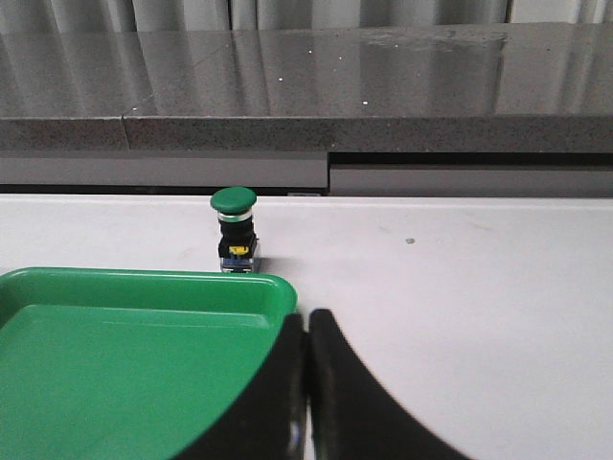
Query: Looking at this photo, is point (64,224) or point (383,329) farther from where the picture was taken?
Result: point (64,224)
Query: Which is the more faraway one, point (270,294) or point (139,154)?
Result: point (139,154)
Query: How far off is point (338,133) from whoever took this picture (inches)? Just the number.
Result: 19.8
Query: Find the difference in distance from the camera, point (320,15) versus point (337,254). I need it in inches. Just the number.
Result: 23.7
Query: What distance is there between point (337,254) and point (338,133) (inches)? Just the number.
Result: 5.3
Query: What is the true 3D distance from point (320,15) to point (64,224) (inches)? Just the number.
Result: 30.0
